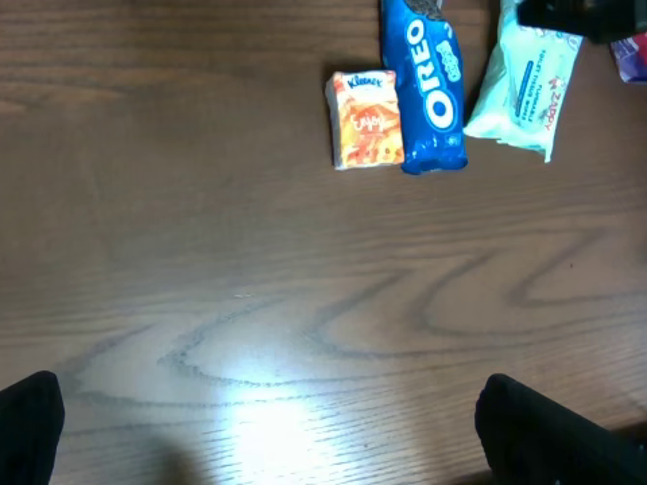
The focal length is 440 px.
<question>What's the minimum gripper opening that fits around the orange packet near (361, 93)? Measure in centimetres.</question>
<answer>Around 5.5 centimeters</answer>
